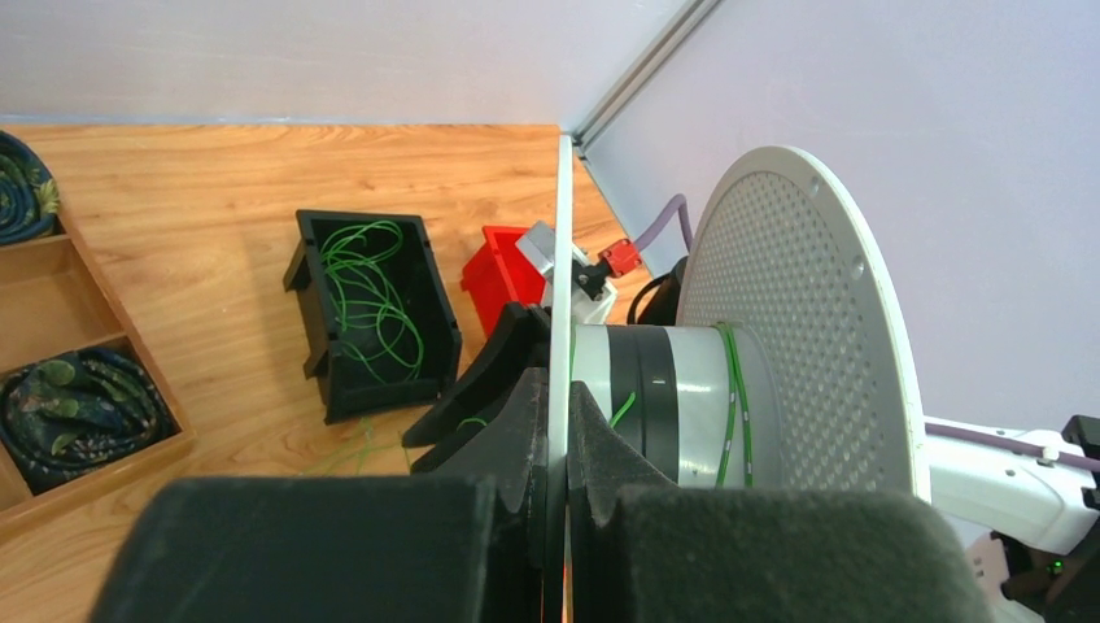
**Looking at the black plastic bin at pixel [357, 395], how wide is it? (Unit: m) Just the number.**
0.126

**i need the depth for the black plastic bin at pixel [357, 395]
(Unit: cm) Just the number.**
47.2

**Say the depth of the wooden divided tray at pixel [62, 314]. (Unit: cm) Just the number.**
41.1

